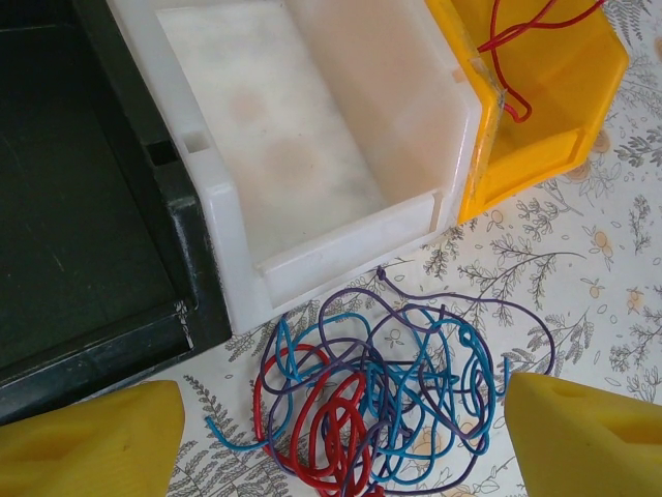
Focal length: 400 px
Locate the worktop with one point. [590, 259]
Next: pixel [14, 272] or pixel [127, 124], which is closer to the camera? I'd say pixel [127, 124].
